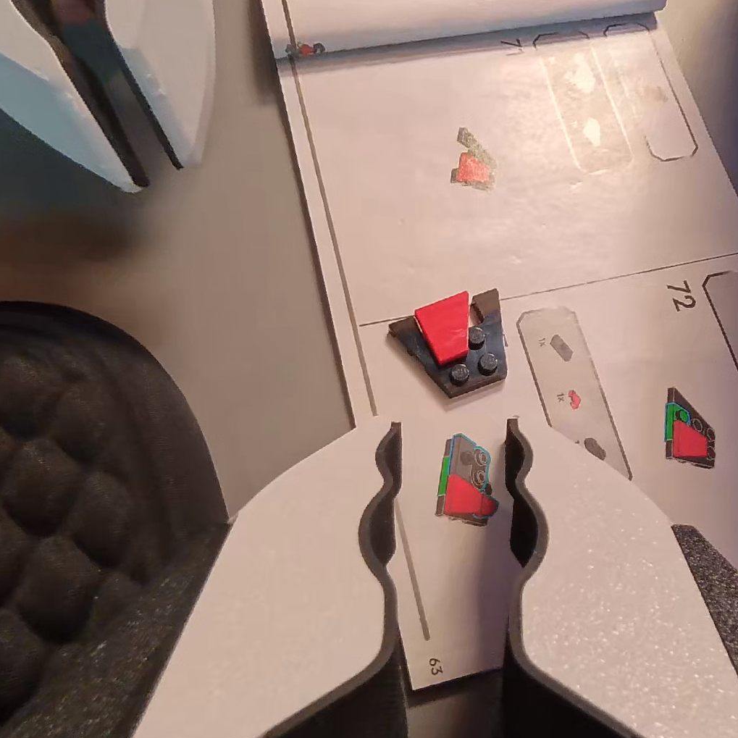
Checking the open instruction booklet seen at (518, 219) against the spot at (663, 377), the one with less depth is the spot at (663, 377).
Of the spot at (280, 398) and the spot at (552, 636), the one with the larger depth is the spot at (280, 398).
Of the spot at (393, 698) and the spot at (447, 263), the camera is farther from the spot at (447, 263).
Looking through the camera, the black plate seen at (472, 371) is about 15.4 centimetres away.
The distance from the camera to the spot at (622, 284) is 16.4 centimetres.
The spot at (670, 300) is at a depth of 16.0 centimetres.
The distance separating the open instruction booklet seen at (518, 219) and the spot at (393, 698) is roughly 14.3 centimetres.
